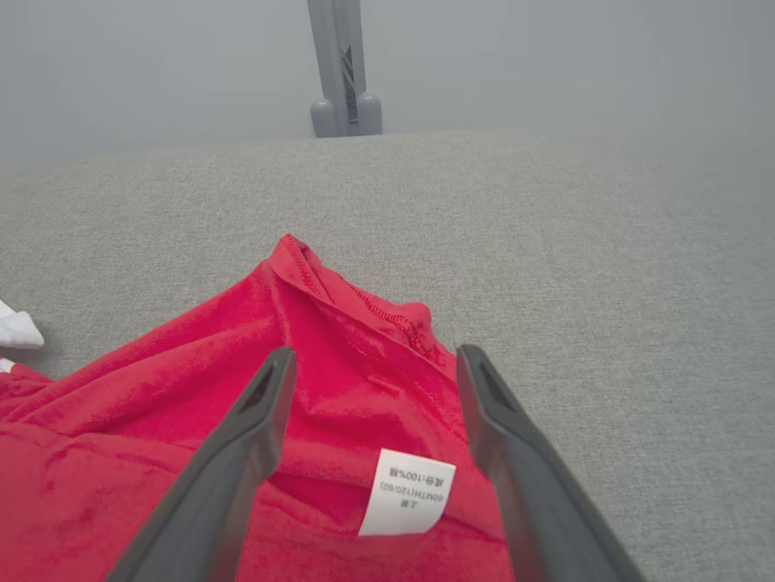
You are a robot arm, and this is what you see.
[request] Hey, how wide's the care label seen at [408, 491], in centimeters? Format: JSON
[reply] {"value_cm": 2.6}
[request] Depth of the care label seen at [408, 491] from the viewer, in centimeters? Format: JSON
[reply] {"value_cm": 13.5}
